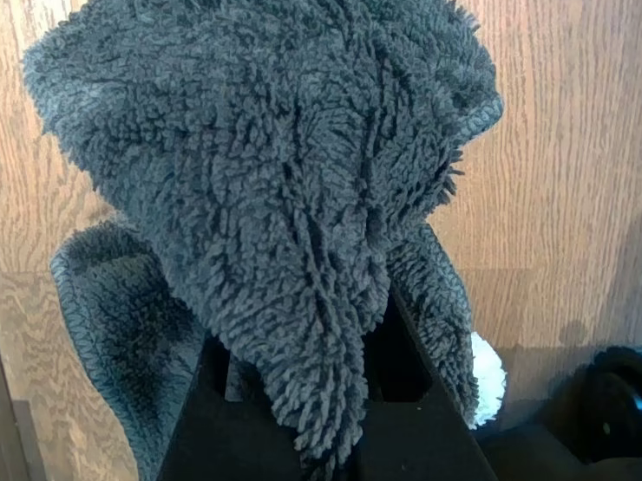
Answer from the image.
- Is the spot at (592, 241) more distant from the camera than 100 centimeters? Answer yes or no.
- no
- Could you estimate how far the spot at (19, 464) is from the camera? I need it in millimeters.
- 554 millimeters
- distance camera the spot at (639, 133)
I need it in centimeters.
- 50 centimeters
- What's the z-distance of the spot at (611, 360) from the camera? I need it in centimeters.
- 55 centimeters
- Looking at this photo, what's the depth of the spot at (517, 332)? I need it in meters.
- 0.56 meters
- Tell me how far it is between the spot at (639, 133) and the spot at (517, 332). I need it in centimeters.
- 20 centimeters
